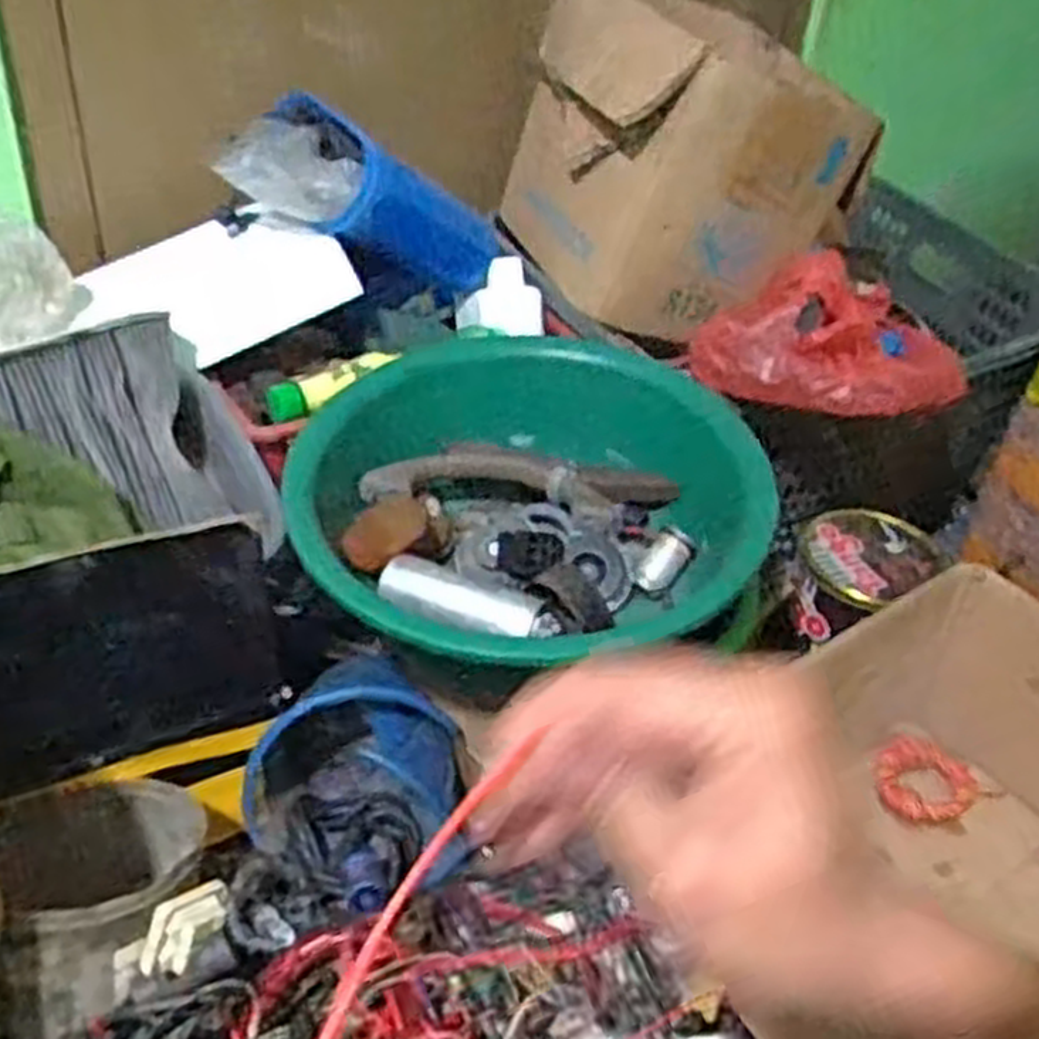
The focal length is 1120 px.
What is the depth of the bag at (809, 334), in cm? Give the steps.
Edge pixels: (690, 341), (968, 388)
True size ≈ 24.9 cm
Size in the image = √((968 - 690)² + (388 - 341)²) = 282 px
Distance from the camera = focal length × true size / size in the image = 1120 × 24.9 / 282 = 98.9 cm
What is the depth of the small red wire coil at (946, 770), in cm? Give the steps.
Edge pixels: (875, 789), (984, 790)
True size ≈ 10.3 cm
Size in the image = √((984 - 875)² + (790 - 789)²) = 109 px
Distance from the camera = focal length × true size / size in the image = 1120 × 10.3 / 109 = 105.8 cm
